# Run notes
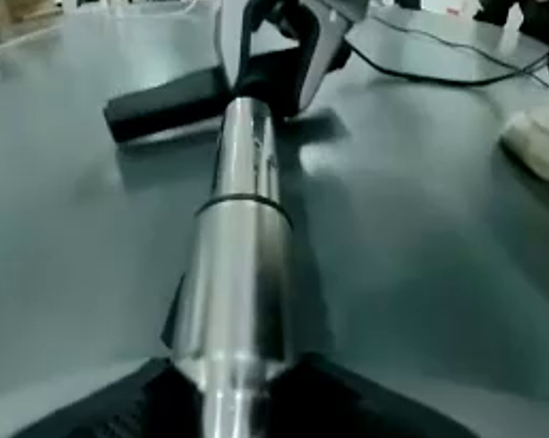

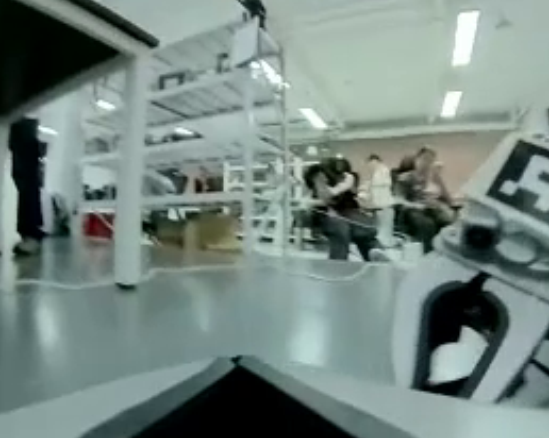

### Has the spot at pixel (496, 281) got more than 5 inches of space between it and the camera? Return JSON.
{"answer": true}

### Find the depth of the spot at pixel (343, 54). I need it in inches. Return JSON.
{"answer_in": 144.6}

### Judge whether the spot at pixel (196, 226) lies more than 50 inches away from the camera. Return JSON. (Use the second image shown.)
{"answer": true}

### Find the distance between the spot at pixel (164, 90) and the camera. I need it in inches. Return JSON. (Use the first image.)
{"answer_in": 11.0}

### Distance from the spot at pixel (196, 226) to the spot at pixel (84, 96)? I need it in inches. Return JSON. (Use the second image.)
{"answer_in": 73.6}

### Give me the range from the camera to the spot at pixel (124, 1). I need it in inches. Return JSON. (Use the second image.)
{"answer_in": 94.6}

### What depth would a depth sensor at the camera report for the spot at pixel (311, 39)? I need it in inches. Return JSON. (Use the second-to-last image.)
{"answer_in": 10.7}

